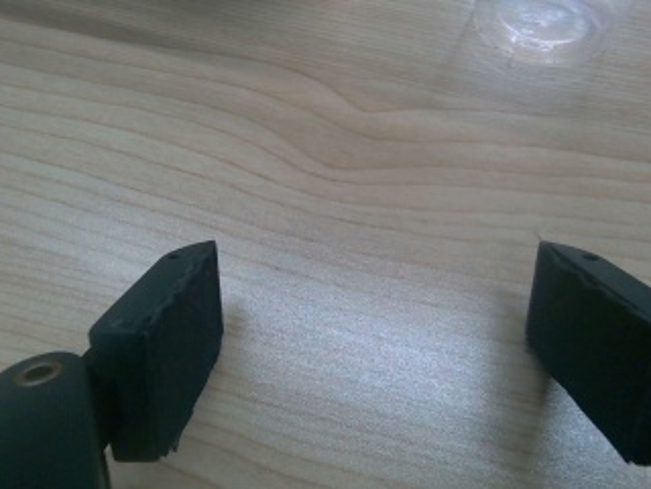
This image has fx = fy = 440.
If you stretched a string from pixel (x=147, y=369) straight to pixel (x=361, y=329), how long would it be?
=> Around 2.1 inches
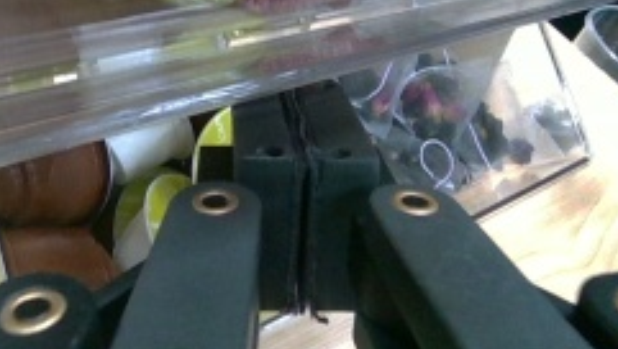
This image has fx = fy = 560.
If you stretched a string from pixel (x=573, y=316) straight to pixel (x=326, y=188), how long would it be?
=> Around 1.4 inches
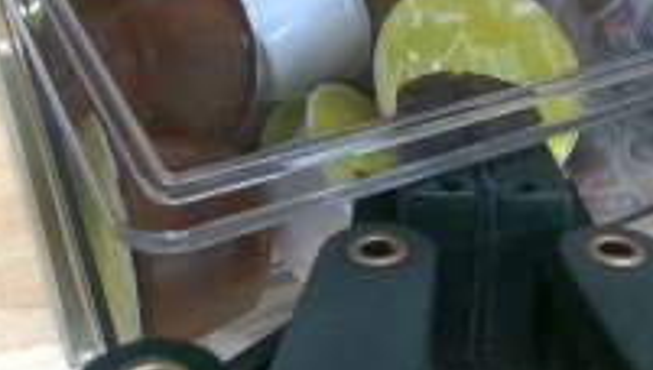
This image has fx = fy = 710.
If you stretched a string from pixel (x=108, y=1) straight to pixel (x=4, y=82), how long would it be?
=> Around 1.3 inches
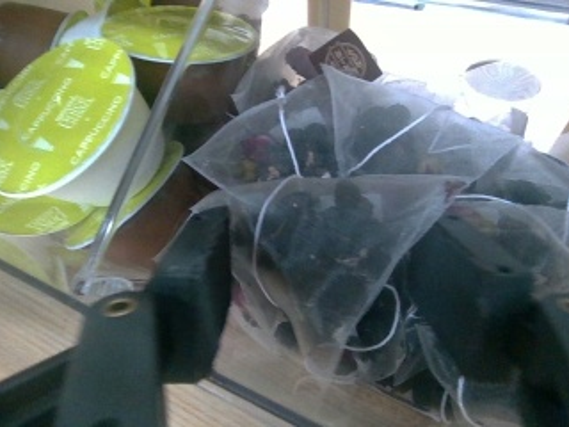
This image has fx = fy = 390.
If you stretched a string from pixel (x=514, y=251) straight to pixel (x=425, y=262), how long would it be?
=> Around 1.2 inches
